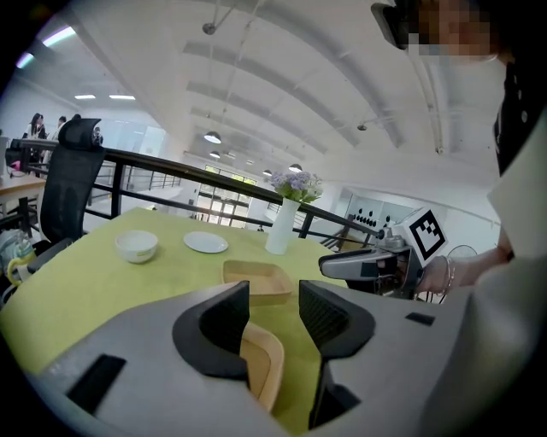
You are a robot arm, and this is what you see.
Question: what depth is the white plate at 206,243 at
A. 21 centimetres
B. 41 centimetres
Answer: B

Question: Which has the larger depth value, the spot at 361,137 or the spot at 304,102?
A. the spot at 304,102
B. the spot at 361,137
Answer: B

Question: Which lies at the greater depth: the spot at 221,146 or the spot at 328,128?
A. the spot at 221,146
B. the spot at 328,128
Answer: A

Question: Need the closer of the spot at 314,144 and the spot at 220,306 to the camera.
A. the spot at 220,306
B. the spot at 314,144
Answer: A

Question: From this vantage point, how far off is the spot at 254,206?
A. 177 centimetres
B. 250 centimetres
C. 499 centimetres
D. 353 centimetres
Answer: C

Question: how far is the white plate at 206,243 from the spot at 328,128 in real life
A. 453 centimetres
B. 1239 centimetres
C. 749 centimetres
Answer: A

